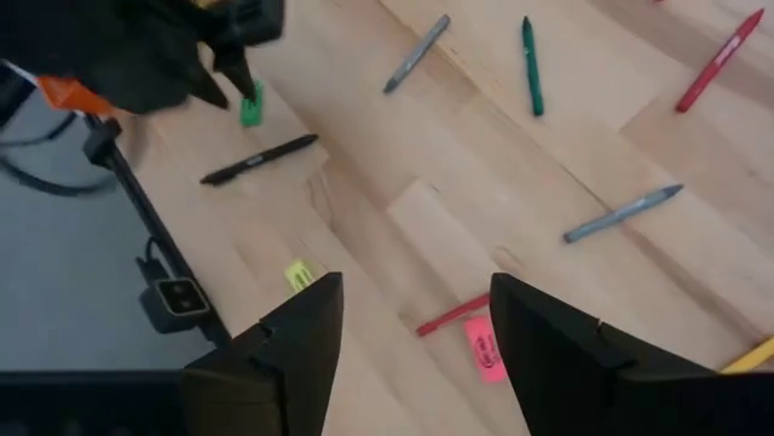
If the hand keeps moving straight where it points, how far until the fingertips are level with the red crayon at (450, 316)?
Answer: 17.7cm
How far must I translate sideways so my jaws align with the red crayon at (450, 316)?
Answer: 4.4cm to the right
Q: Based on the wrist camera image, which vertical direction must the end effector shift to point directly at the pink eraser at (485, 351)?
Answer: down
how much further does the gripper need to advance to be level with the pink eraser at (485, 351)
Answer: 15.6cm
